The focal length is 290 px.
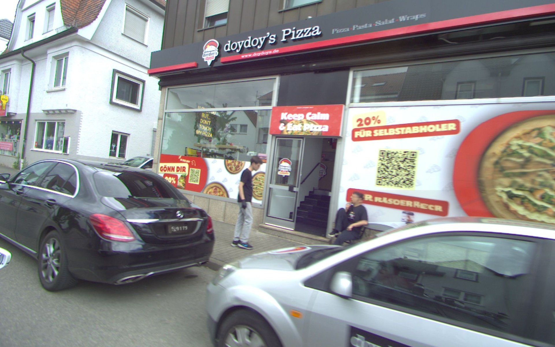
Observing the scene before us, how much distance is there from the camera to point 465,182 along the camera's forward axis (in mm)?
4959

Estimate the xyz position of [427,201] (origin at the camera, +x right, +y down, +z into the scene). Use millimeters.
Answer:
(2733, 353, 5256)

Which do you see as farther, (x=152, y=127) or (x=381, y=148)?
(x=152, y=127)

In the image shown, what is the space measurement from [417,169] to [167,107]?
305 inches

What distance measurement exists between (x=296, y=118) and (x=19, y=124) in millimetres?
17679

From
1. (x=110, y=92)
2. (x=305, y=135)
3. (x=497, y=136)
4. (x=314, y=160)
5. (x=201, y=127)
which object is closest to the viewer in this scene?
(x=497, y=136)

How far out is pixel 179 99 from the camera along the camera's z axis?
9.67 metres

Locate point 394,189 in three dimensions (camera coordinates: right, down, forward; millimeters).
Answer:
(2247, 162, 5557)

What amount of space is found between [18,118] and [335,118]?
18797mm

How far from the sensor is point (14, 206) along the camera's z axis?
148 inches

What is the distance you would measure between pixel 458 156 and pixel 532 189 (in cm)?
112

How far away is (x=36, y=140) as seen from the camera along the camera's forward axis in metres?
14.6

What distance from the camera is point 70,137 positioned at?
41.5 ft

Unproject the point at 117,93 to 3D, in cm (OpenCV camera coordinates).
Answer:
(-788, -412, 1395)

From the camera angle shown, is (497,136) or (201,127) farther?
(201,127)

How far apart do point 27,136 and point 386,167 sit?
18323 millimetres

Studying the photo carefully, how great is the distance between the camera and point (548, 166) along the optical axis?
14.5 ft

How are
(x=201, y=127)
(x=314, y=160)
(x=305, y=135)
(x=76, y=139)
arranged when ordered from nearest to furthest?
(x=305, y=135) → (x=314, y=160) → (x=201, y=127) → (x=76, y=139)

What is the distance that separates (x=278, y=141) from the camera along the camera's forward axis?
7.09 metres

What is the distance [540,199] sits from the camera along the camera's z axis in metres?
4.43

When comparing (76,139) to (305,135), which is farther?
(76,139)

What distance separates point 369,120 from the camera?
5.85 meters

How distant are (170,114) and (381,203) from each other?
7.25m
